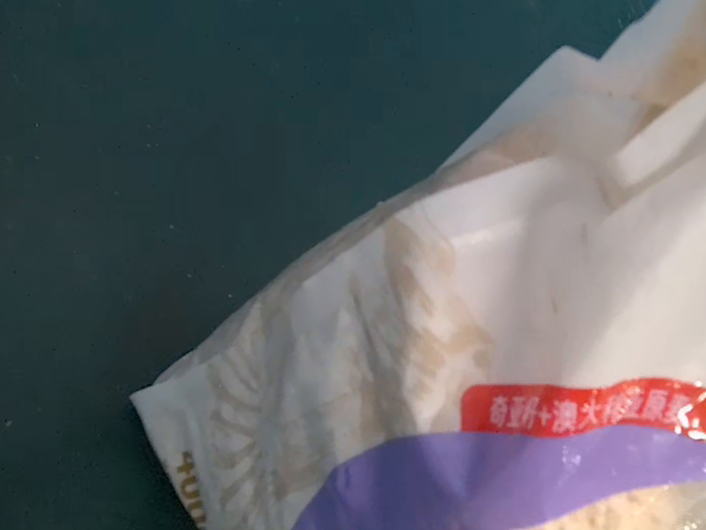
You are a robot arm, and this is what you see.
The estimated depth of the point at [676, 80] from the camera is 8.9 cm.
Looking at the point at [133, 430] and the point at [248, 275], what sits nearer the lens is the point at [133, 430].
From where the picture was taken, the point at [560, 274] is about 9.4 cm away.
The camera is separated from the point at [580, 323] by 9.0 cm.
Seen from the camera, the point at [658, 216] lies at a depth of 8.5 cm.
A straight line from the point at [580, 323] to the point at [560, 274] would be 0.7 cm long.
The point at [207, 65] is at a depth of 23.4 cm.
